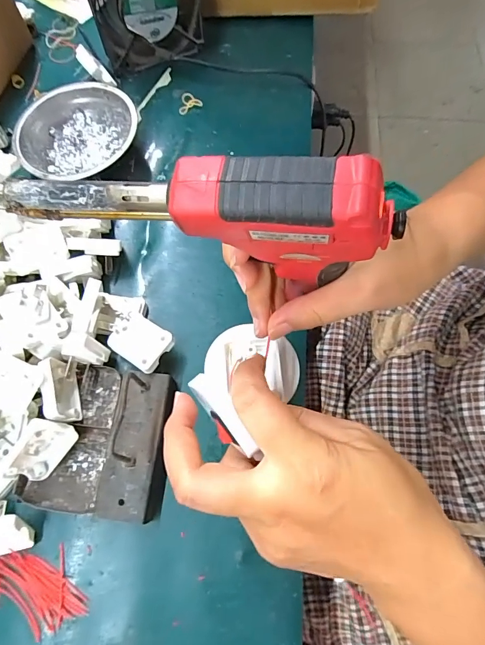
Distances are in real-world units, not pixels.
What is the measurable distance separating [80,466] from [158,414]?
0.239 ft

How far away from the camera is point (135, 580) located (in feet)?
0.923

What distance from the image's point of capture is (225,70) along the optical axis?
450mm

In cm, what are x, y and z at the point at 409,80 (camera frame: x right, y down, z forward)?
(61.1, -89.1, 144.5)

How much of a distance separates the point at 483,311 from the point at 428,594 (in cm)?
27.1

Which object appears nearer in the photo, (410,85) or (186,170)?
(186,170)

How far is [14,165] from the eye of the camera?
36.3 cm

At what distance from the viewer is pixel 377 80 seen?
141.9 cm

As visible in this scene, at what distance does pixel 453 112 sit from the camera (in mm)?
1428

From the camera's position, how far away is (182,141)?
0.429 metres

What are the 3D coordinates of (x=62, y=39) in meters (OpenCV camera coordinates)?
(-0.232, -0.366, 0.482)

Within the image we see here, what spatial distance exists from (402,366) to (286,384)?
15.9 cm

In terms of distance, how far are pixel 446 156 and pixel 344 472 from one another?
5.274ft

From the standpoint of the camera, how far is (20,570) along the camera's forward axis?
27.8 cm

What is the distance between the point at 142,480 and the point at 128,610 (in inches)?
3.47

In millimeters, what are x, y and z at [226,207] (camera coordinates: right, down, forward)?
(-6, -45, 149)

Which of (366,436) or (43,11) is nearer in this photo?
(366,436)

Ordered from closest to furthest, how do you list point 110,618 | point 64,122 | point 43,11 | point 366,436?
point 366,436
point 110,618
point 64,122
point 43,11

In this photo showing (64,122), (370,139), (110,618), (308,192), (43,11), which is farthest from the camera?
(370,139)

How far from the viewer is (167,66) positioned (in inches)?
18.06

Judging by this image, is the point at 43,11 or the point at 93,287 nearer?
the point at 93,287

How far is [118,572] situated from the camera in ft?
0.928

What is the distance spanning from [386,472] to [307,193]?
130 mm
